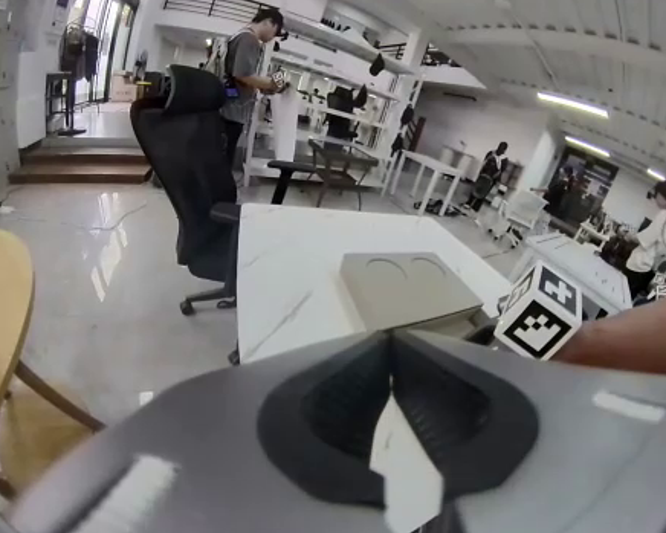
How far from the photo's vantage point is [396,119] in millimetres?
2783

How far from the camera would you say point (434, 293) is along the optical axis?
40.3 centimetres

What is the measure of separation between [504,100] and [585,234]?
338.3cm

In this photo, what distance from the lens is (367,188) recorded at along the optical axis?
10.887ft

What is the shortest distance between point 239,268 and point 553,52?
4.099 m

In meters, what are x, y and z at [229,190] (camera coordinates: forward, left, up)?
(1.032, 0.496, 0.340)

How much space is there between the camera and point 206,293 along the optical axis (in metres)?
1.129

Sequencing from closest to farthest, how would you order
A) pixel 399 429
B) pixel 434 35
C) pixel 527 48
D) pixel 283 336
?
pixel 399 429 → pixel 283 336 → pixel 527 48 → pixel 434 35

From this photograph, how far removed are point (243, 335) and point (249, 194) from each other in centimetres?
222.7

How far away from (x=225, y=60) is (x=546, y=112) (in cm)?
552.3

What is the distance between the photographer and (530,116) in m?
2.967

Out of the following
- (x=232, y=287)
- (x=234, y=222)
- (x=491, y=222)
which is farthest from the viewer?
(x=491, y=222)

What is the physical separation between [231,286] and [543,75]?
16.145ft

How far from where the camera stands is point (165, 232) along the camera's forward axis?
1.558 meters

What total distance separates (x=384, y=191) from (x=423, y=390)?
3.415 m

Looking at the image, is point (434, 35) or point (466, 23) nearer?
point (466, 23)

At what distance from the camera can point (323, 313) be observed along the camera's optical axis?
0.388 m

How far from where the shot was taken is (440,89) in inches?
164.59

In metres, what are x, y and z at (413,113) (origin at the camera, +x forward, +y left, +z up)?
(2.509, -1.022, 2.040)

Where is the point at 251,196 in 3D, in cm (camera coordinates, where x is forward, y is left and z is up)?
(226.3, 84.8, 68.4)

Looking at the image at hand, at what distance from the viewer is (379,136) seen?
3.101 m

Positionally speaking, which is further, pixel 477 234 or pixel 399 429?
pixel 477 234

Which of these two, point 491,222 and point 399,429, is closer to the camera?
point 399,429
